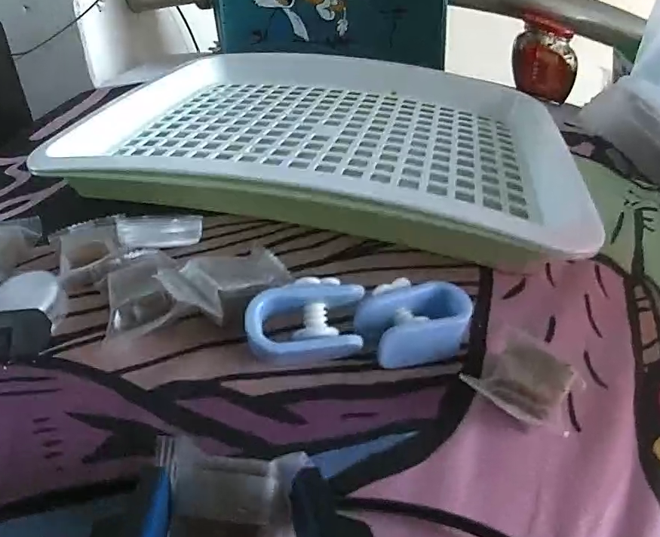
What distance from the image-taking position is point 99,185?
0.238 meters

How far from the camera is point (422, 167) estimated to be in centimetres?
26.8

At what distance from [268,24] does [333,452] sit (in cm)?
49.3

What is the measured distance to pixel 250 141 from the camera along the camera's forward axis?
11.43 inches

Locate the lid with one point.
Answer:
(23,292)

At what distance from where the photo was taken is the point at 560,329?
0.601ft

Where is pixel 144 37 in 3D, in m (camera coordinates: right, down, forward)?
(-0.254, -0.364, 0.603)

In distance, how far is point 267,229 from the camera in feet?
0.752

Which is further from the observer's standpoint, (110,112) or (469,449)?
(110,112)

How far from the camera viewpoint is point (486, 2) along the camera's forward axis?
501 millimetres

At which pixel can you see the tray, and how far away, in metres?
(87, 160), 0.218 metres

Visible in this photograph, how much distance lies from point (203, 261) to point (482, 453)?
0.121m

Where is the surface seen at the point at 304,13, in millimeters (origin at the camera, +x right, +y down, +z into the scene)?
(-14, -293, 475)

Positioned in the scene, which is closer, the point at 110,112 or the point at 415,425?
the point at 415,425

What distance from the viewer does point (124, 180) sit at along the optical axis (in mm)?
229

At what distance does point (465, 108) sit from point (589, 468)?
0.311 meters

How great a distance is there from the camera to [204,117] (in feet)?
1.089

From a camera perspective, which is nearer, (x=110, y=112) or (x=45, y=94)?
(x=110, y=112)

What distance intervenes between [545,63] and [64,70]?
588 millimetres
